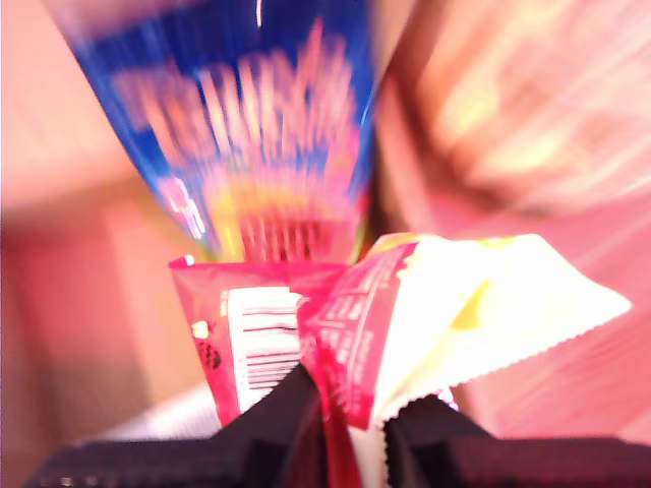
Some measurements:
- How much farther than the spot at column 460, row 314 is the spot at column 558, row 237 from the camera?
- 16.9 cm
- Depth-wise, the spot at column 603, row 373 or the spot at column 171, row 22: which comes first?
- the spot at column 171, row 22
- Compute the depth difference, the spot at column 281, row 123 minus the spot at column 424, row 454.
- 10.4 cm
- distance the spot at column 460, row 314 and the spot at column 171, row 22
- 12.9 cm
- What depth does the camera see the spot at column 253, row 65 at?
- 16.2 cm
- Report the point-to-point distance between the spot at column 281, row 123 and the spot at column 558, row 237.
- 17.5 cm
